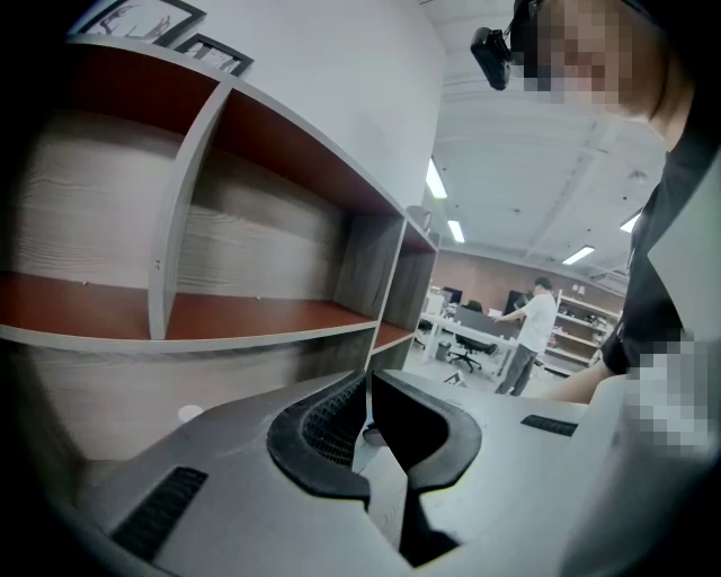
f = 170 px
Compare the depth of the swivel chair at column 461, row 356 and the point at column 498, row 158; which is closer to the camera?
The point at column 498, row 158
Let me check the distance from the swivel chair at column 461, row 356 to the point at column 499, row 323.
1.09m
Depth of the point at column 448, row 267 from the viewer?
4.37m
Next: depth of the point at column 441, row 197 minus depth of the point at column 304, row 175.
1.91m
